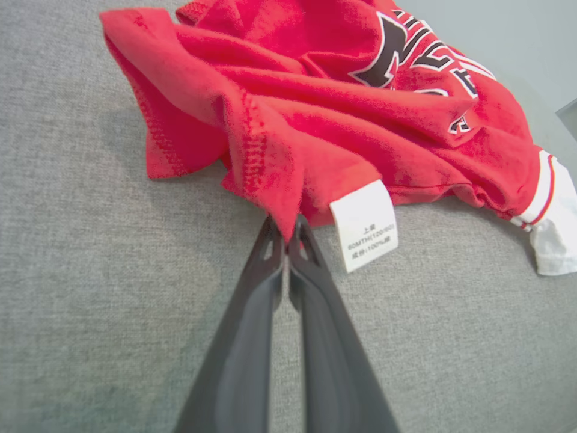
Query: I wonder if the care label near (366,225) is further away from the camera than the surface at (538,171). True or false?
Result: false
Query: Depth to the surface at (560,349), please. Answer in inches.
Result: about 8.5 inches
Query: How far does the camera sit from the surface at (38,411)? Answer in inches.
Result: about 3.3 inches
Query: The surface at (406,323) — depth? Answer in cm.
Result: about 15.6 centimeters
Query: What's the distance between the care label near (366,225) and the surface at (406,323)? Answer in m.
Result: about 0.072 meters
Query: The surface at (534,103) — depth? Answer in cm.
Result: about 44.9 centimeters
